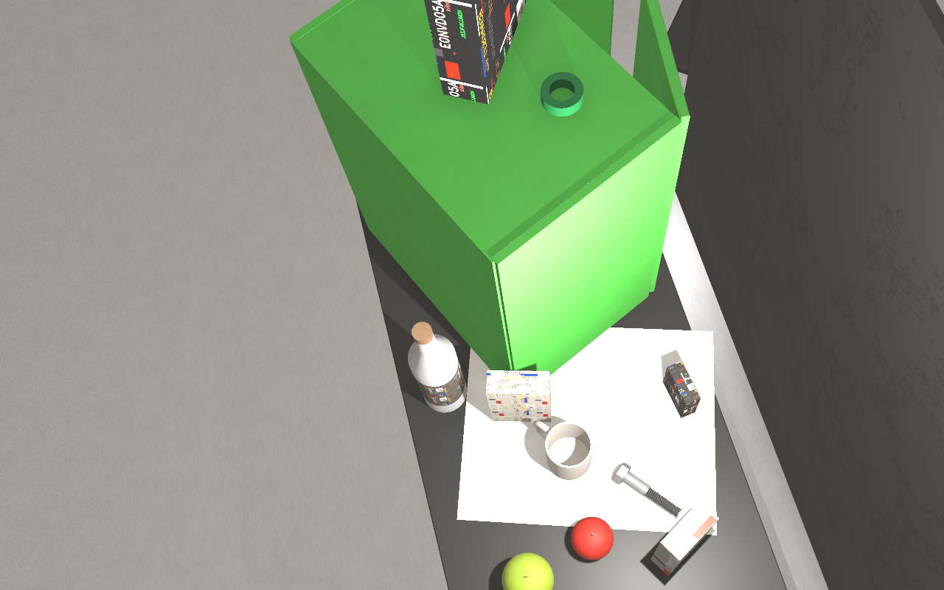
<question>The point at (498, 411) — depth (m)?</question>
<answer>1.65 m</answer>
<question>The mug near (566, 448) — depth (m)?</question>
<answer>1.67 m</answer>
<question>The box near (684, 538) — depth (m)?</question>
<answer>1.43 m</answer>
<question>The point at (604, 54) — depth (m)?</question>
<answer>1.29 m</answer>
